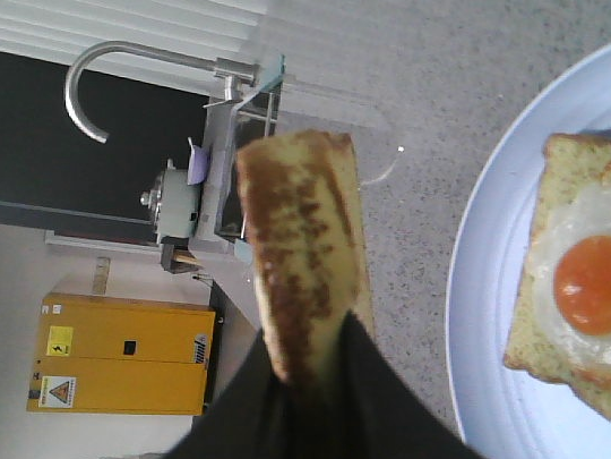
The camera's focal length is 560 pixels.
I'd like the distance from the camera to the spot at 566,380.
The depth is 232mm.
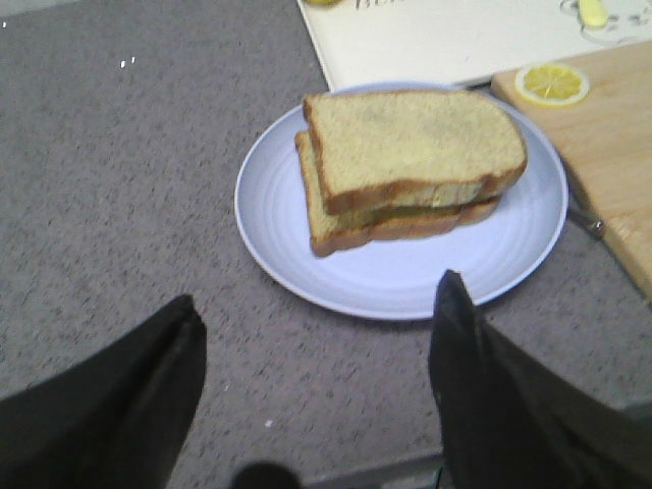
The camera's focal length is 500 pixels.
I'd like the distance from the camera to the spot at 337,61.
The depth is 498mm.
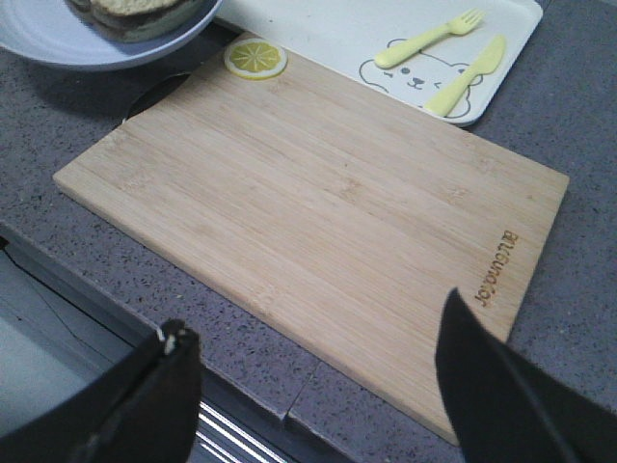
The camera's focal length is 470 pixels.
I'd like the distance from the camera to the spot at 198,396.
The depth is 115mm.
